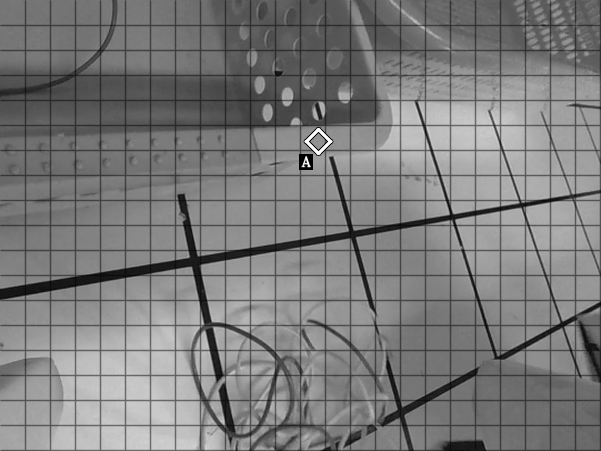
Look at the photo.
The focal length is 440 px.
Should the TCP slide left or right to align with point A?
right
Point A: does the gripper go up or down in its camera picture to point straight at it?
up
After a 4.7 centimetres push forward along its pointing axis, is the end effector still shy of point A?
yes
